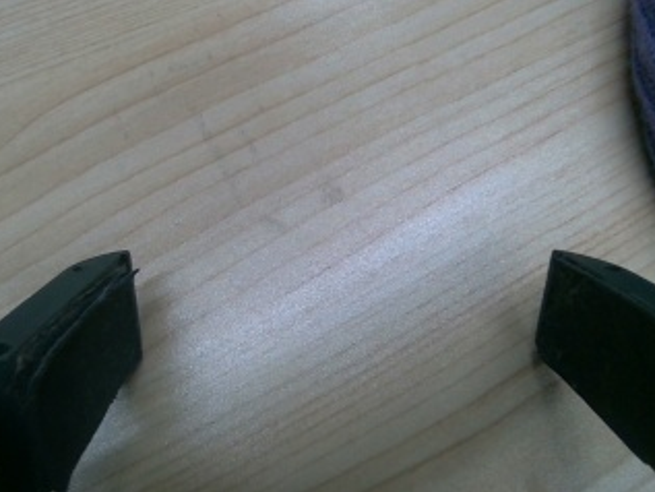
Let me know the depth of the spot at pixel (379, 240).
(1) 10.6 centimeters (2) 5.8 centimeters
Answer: 1
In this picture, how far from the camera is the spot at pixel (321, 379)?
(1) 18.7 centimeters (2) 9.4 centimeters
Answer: 2
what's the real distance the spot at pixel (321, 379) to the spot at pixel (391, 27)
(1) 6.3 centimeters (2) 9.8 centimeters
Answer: 2
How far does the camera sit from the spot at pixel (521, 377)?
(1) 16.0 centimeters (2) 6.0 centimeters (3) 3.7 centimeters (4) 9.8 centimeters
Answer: 4
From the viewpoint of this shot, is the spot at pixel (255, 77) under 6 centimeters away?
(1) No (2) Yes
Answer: 1
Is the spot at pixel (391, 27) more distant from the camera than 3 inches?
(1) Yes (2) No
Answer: 1
